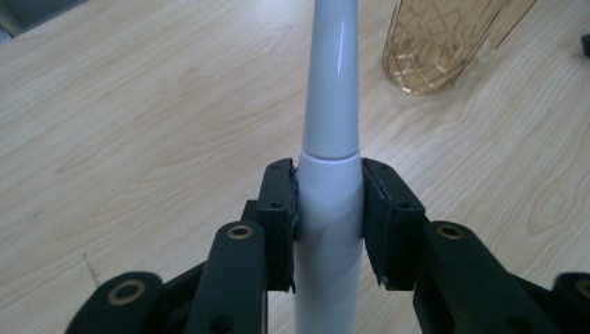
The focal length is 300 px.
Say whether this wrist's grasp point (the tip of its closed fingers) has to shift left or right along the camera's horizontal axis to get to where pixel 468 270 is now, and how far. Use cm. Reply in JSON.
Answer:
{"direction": "right", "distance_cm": 2.4}

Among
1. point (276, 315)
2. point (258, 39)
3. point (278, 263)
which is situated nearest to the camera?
point (278, 263)

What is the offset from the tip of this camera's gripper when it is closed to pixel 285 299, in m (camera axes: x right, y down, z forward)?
(-0.016, 0.084, 0.093)

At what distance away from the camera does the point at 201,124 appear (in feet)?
0.88

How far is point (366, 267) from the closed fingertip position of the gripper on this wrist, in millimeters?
124

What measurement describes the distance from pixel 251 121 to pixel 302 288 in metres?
0.18

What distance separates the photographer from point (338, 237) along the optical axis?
3.65 inches

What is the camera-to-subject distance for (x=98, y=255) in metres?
0.22

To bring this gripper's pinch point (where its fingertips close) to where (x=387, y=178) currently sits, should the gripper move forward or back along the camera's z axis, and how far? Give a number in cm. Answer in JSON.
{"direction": "back", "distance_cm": 2.4}

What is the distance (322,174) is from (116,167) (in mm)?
230

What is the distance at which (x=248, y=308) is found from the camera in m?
0.05

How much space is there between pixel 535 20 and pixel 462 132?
165 mm

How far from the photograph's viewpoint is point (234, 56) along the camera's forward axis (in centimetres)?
29.9

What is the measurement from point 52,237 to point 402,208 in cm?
26.8

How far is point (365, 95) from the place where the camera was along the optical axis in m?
0.27

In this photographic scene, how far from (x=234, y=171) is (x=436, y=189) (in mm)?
161

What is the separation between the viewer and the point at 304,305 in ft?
0.38

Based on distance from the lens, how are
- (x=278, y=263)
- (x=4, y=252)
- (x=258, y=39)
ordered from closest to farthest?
1. (x=278, y=263)
2. (x=4, y=252)
3. (x=258, y=39)

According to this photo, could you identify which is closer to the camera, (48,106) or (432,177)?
(432,177)

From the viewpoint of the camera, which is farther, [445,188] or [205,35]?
[205,35]

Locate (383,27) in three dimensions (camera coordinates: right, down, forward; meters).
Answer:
(0.090, -0.144, 0.308)

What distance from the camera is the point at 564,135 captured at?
0.25 metres

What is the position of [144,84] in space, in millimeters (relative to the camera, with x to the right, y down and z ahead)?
(-145, -80, 288)

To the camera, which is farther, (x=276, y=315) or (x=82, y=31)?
(x=82, y=31)

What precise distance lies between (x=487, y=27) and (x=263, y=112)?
0.606ft

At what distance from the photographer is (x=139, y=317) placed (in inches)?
2.02

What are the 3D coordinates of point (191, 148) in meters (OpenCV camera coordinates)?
(-0.089, -0.016, 0.258)
